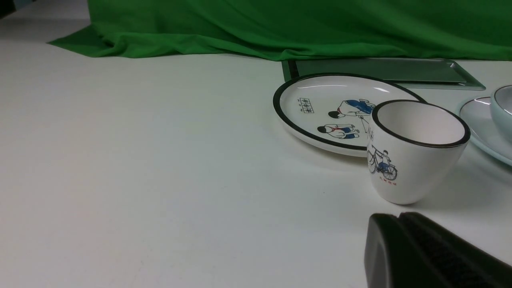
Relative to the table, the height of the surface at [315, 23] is 5 cm.
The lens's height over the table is 23 cm.
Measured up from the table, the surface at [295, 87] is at 2 cm.
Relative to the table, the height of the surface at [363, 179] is 0 cm.
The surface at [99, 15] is 5 cm above the table.
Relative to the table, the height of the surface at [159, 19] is 5 cm.
